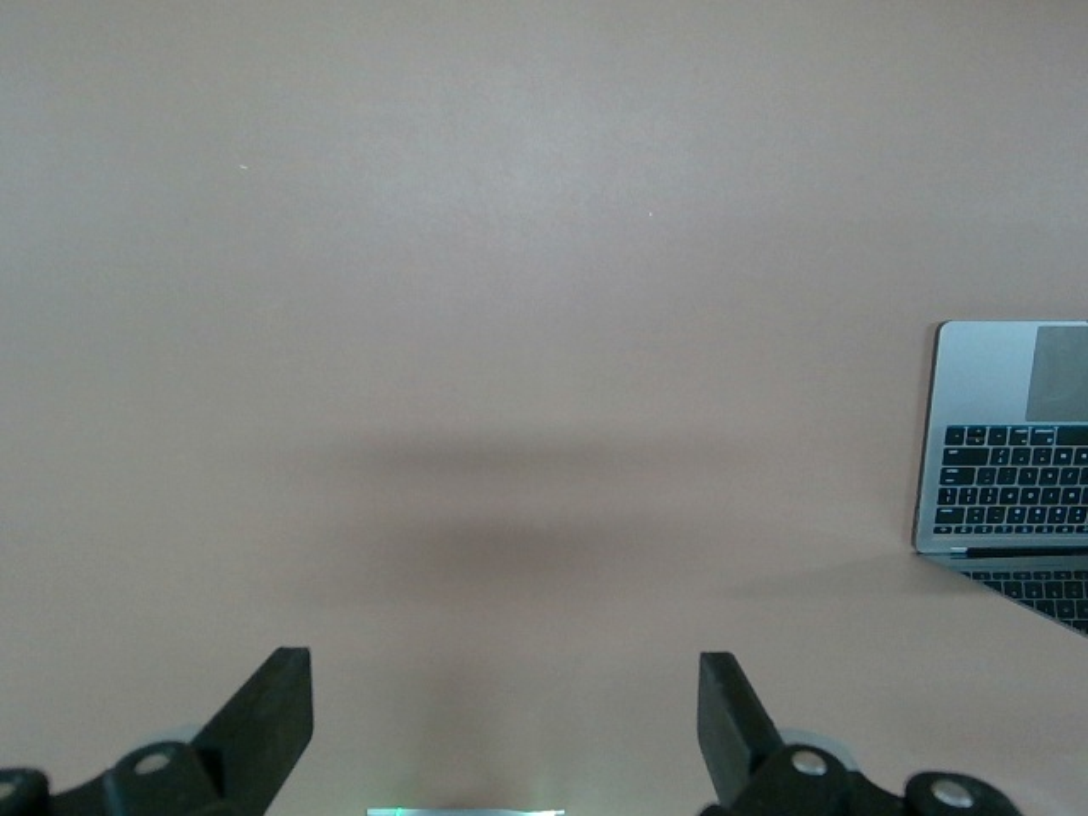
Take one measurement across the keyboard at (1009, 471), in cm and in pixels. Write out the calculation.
Real size ~ 9.9 cm
Edge pixels: (1009, 427), (1009, 534)
Apparent size = 534 - 427 = 107 px
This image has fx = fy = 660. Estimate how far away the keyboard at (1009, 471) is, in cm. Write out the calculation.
Distance = focal length * real size / apparent size = 660 * 9.9 / 107 = 61.1 cm
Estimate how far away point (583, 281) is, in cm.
54.6
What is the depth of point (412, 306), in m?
0.547
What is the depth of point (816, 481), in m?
0.584
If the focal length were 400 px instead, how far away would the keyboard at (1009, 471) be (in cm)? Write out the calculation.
Distance = focal length * real size / apparent size = 400 * 9.9 / 107 = 37.0 cm
